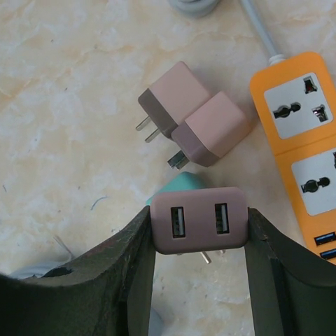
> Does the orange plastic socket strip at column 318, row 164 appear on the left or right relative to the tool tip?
right
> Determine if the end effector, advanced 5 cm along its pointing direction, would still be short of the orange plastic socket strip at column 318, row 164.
no
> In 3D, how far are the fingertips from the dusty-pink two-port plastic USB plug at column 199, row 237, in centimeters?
2.7
